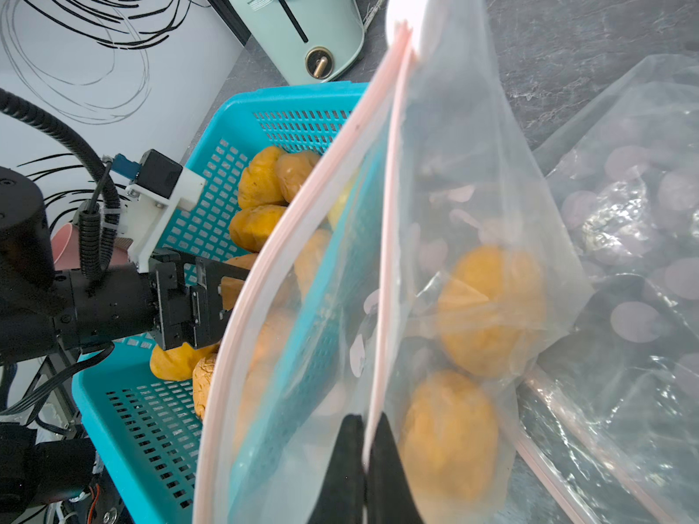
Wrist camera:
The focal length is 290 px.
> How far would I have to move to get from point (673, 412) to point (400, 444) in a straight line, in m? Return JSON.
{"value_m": 0.169}
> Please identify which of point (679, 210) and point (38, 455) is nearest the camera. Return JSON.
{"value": "point (679, 210)"}
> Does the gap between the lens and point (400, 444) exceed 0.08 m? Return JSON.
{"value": true}
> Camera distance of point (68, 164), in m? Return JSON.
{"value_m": 0.554}
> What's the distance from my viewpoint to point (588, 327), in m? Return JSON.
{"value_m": 0.199}
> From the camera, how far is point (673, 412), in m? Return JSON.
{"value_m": 0.167}
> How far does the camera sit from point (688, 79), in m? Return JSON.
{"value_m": 0.222}
